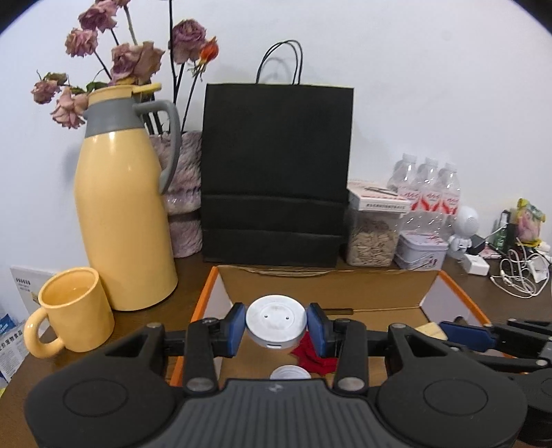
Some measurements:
**Where along the depth axis is the seed jar @ (371,238), counting from the camera (mm)?**
about 450mm

**From where this photo was taken, how far away is the small white cap @ (289,373) (mm)?**
about 236mm

**Report the point-to-point distance between the seed jar @ (371,238) and the open cardboard box @ (321,286). In mm, please.**
about 179mm

**Please report how much more distance separates the camera from the open cardboard box @ (321,286) than from the yellow mug @ (72,317). In mm, please.**
about 113mm

**What distance is the tin @ (421,250) from the camera at (mm)?**
about 444mm

**Check whether the distance from the camera to the spot at (414,54) is below 950mm.**
yes

